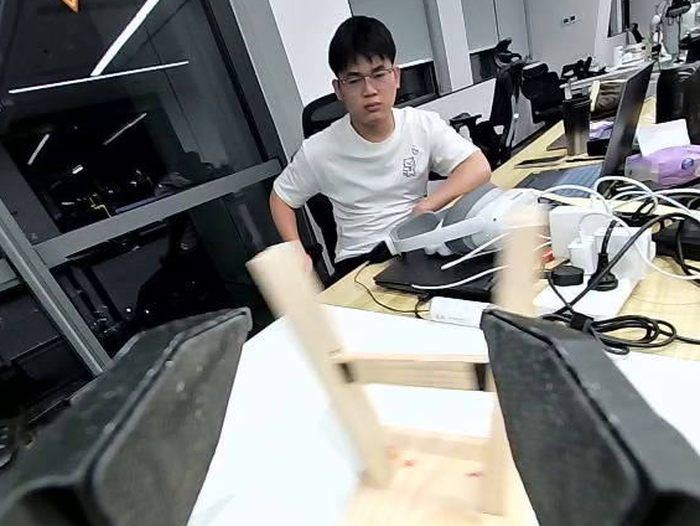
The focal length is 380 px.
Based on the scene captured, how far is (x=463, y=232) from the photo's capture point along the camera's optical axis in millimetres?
609

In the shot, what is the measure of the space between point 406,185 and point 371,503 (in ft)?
2.799

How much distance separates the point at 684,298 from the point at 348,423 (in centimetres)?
39.5

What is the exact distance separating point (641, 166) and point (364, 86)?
23.40 inches

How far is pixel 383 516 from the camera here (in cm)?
26.7

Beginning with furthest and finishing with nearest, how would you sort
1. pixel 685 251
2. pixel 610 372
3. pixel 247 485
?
pixel 685 251 → pixel 247 485 → pixel 610 372

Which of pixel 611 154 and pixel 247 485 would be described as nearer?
pixel 247 485

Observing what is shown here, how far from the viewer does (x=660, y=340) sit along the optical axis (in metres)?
0.355

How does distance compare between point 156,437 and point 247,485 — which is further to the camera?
point 247,485

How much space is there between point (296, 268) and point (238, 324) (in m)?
0.131

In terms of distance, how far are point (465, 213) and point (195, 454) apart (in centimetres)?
61.1

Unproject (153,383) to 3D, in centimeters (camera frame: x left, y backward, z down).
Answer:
(3.1, -6.0, 1.9)

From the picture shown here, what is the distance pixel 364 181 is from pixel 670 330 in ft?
2.525

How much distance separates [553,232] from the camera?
0.528 m

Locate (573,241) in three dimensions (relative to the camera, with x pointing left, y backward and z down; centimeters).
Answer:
(-29.7, -49.5, -2.9)

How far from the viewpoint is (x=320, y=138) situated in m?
1.030

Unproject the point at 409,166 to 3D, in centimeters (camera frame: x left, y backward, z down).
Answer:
(-15.9, -101.7, -25.3)

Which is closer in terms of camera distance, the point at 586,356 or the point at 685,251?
the point at 586,356

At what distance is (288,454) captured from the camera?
1.213ft

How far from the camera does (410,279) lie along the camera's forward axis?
60.5 cm

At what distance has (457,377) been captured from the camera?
8.46 inches

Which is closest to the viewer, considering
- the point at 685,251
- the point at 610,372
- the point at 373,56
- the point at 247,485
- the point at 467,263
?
the point at 610,372

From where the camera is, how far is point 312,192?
3.554 ft
